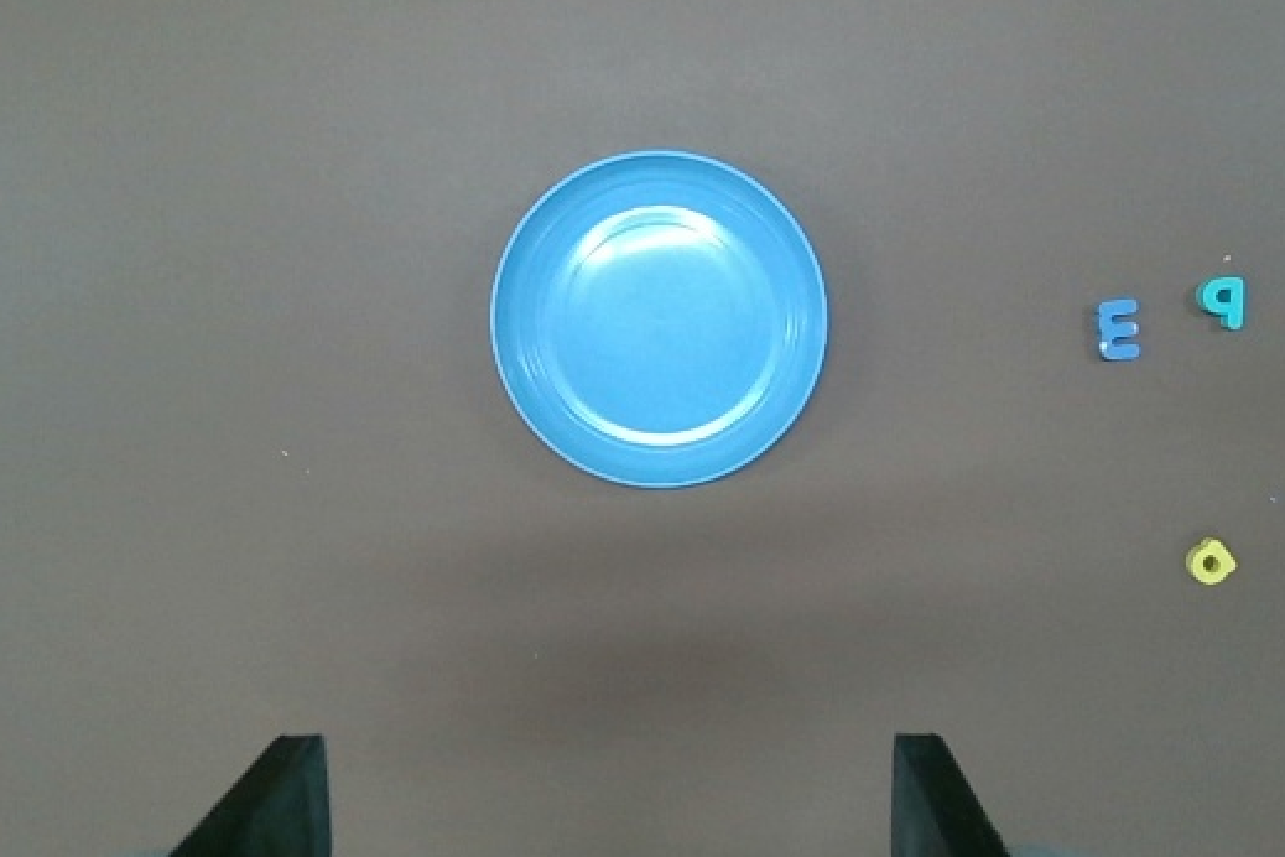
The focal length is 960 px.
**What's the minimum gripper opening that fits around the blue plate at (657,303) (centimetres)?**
19.6 cm or so.

